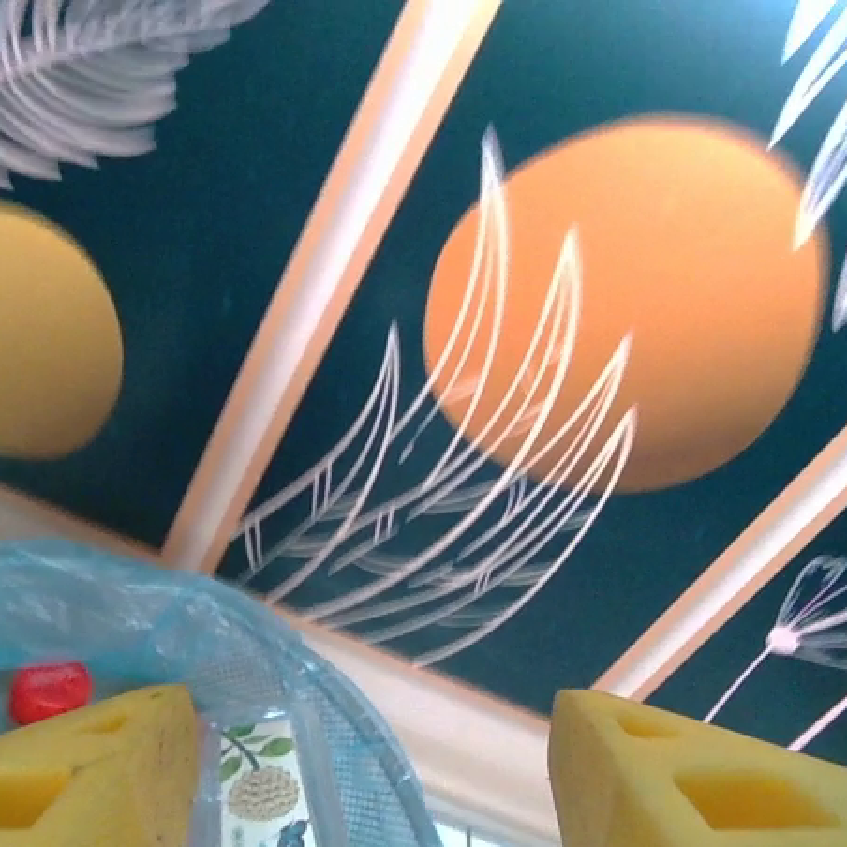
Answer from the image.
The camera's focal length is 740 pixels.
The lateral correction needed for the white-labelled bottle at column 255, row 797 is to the left.
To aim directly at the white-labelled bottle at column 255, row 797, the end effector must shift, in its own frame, down.
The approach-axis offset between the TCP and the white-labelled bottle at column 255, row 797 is 10.6 cm.
